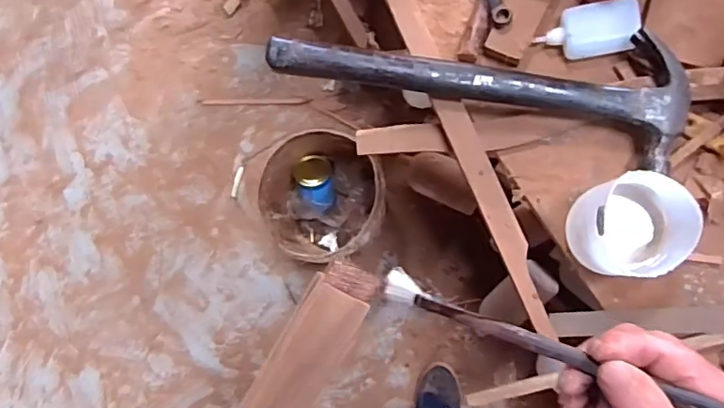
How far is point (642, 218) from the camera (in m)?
0.477
